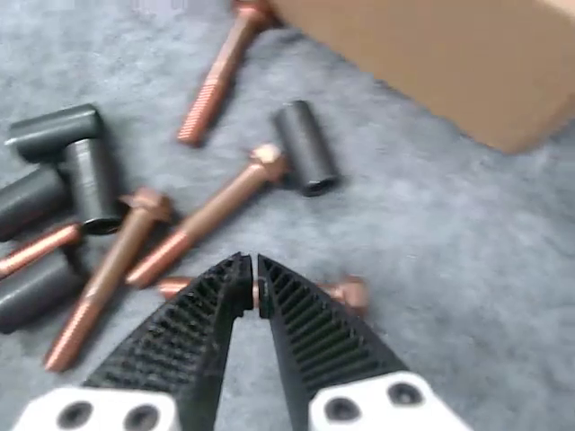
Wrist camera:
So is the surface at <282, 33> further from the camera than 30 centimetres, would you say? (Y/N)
N
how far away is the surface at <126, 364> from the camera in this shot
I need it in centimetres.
Roughly 8.8 centimetres from the viewpoint.
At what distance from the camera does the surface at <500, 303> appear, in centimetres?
Around 15.3 centimetres.
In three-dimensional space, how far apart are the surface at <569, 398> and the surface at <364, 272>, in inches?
Roughly 3.3 inches.
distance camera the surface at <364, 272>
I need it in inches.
6.2 inches from the camera.
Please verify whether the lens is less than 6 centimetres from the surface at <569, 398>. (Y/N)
N
